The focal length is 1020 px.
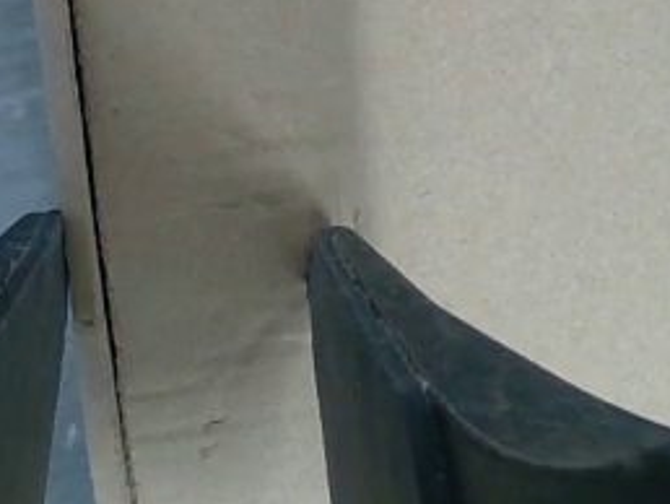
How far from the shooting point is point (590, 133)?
0.193 meters

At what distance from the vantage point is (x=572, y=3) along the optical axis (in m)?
0.183

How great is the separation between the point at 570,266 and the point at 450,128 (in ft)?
0.120

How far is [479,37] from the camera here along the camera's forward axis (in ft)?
0.602

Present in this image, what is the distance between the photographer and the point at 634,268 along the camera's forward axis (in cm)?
20.5

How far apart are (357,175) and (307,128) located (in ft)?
0.044

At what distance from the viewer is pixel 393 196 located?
0.194 meters

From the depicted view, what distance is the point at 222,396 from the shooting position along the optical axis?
20.4 centimetres

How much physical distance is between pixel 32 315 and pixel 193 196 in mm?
72

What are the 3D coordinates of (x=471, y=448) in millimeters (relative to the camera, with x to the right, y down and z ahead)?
(9, 13, 72)

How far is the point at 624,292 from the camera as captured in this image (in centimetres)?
20.6

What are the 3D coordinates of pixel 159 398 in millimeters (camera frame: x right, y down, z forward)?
(-34, 28, 202)

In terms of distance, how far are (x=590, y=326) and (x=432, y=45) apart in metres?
0.064

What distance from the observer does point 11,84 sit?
0.189 m

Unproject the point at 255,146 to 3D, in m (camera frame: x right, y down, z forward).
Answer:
(-0.015, -0.019, 0.185)

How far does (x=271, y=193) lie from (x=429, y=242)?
0.032 meters

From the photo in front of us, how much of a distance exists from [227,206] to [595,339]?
0.252 ft

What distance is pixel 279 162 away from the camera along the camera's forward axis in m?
0.187
